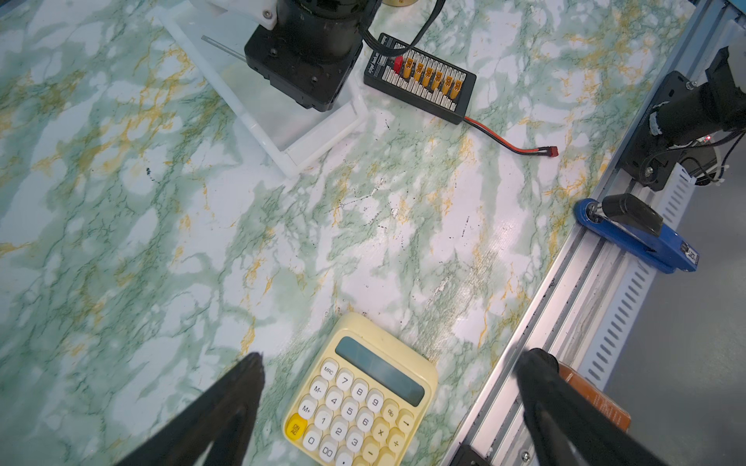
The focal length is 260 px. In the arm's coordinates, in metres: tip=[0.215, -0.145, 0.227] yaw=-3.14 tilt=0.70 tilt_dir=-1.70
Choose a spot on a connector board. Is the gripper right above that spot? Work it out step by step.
Connector board: at (415, 76)
Where the gripper would land: (363, 307)
Gap right in the image ~ 0.063 m
Gap up in the image ~ 0.274 m
Image right, in the arm's axes = (cos(yaw), sin(yaw)) = (cos(-3.14), sin(-3.14)) = (-1.000, -0.002)
Image up, in the arm's axes = (-sin(yaw), cos(yaw)) = (0.002, -1.000)
Move = gap right * image right + gap up * image up = 0.063 * (-1.000, -0.002) + 0.274 * (0.002, -1.000) = (-0.062, -0.274) m
New position = tip + move = (0.215, -0.145) + (-0.062, -0.274) = (0.153, -0.419) m
Distance to move = sqrt((-0.062)**2 + (-0.274)**2) = 0.281 m
Lined up (within 0.02 m)? 0.281 >= 0.02, so no
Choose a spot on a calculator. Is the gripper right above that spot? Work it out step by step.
Calculator: at (363, 397)
Where the gripper would land: (363, 307)
Gap right in the image ~ 0.000 m
Gap up in the image ~ -0.080 m
Image right, in the arm's axes = (cos(yaw), sin(yaw)) = (cos(-3.14), sin(-3.14)) = (-1.000, -0.002)
Image up, in the arm's axes = (-sin(yaw), cos(yaw)) = (0.002, -1.000)
Move = gap right * image right + gap up * image up = 0.000 * (-1.000, -0.002) + (-0.080) * (0.002, -1.000) = (0.000, 0.080) m
New position = tip + move = (0.215, -0.145) + (0.000, 0.080) = (0.215, -0.065) m
Distance to move = sqrt(0.000**2 + 0.080**2) = 0.080 m
Lined up (within 0.02 m)? 0.080 >= 0.02, so no
